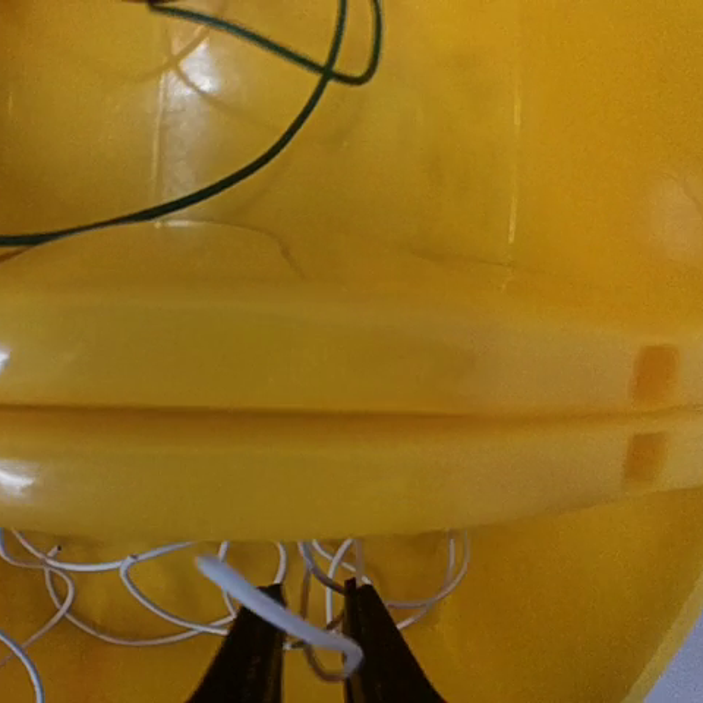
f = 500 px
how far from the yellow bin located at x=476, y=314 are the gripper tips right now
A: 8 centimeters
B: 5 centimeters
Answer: A
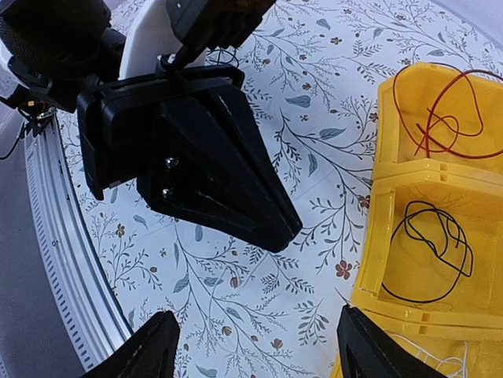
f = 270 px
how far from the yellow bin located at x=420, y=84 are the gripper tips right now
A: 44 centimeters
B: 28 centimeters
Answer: B
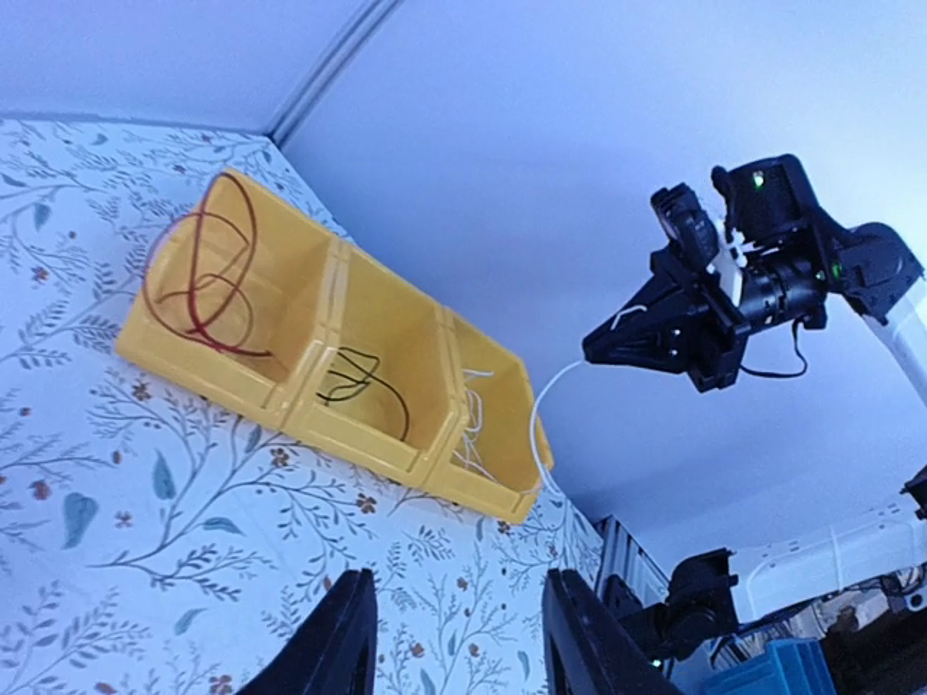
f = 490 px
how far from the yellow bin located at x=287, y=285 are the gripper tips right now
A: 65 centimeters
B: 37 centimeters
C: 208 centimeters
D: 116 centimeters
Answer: B
